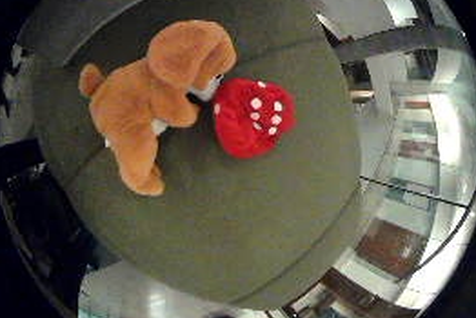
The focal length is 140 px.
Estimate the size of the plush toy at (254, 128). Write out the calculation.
Physical size ≈ 9.1 cm
Edge pixels: (254, 80), (254, 155)
Size in the image = 155 − 80 = 75 px
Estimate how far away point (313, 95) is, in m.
0.275
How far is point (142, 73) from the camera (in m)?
0.089
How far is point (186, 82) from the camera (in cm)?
10.1
